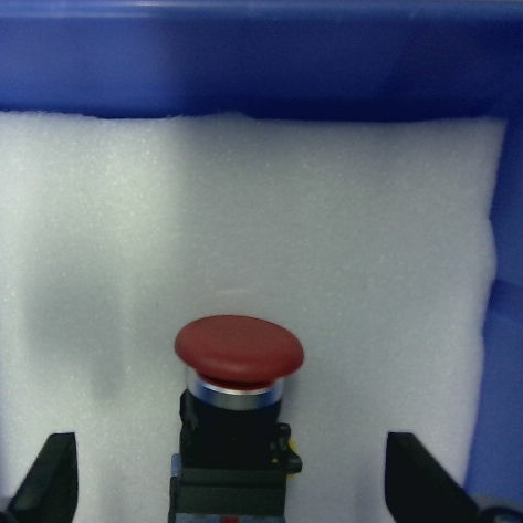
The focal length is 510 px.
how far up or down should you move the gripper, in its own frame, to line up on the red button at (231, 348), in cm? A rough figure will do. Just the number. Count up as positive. 3
